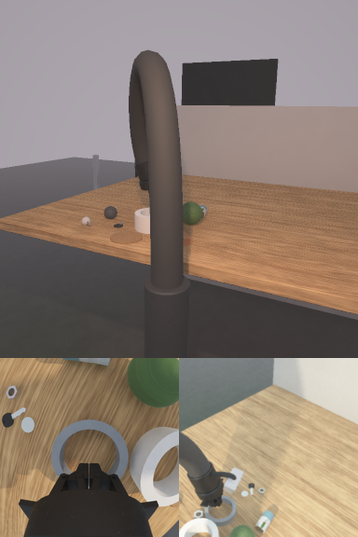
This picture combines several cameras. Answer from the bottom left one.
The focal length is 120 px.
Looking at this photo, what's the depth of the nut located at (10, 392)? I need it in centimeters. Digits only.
14.8
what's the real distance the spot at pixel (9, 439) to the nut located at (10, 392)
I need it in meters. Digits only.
0.077
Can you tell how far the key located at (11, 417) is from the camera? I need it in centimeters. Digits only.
15.9
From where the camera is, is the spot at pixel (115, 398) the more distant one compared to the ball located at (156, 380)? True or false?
True.
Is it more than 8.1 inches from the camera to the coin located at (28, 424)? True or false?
False.
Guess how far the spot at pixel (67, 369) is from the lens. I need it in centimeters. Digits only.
14.5
